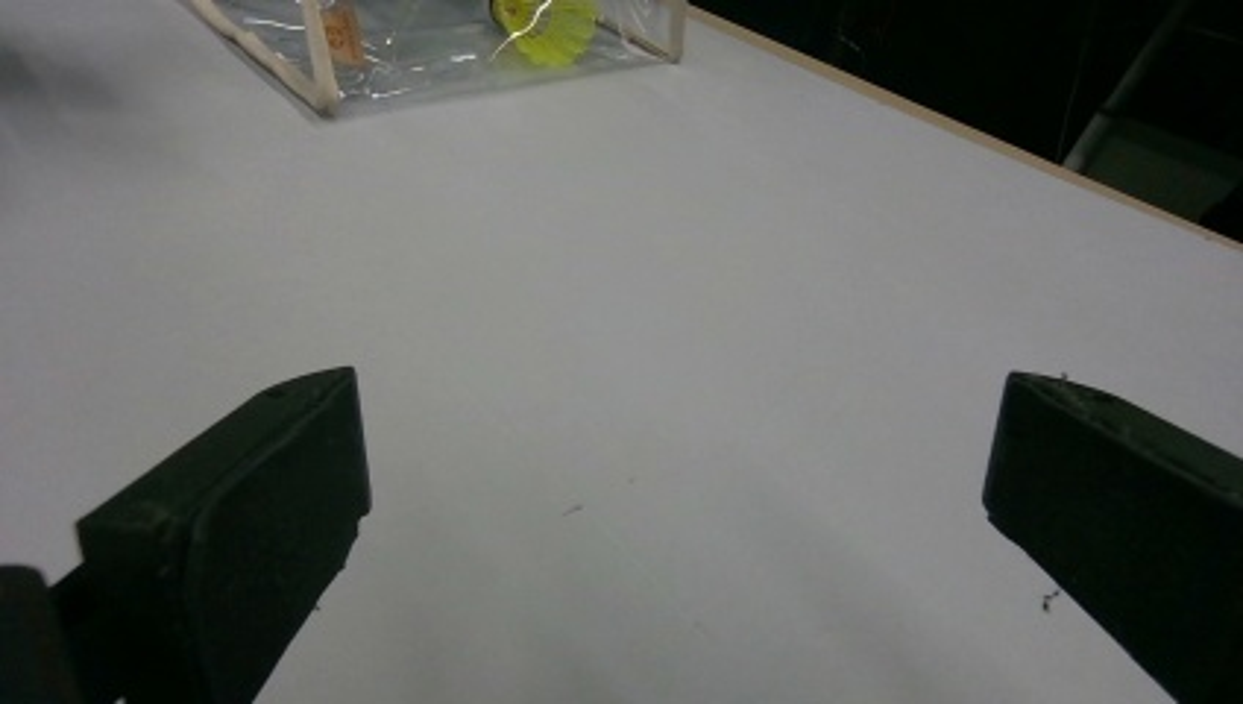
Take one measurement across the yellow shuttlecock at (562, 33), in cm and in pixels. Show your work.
Real size ≈ 5.4 cm
Endpoints: (508, 33), (593, 33)
Apparent size = 593 - 508 = 85 px
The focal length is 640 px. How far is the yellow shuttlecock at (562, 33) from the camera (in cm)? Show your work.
Distance = focal length · real size / apparent size = 640 · 5.4 / 85 = 40.7 cm
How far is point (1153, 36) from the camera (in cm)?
122.1
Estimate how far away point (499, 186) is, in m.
0.284
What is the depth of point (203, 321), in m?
0.198
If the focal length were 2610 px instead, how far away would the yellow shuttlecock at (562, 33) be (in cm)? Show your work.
Distance = focal length · real size / apparent size = 2610 · 5.4 / 85 = 165.8 cm
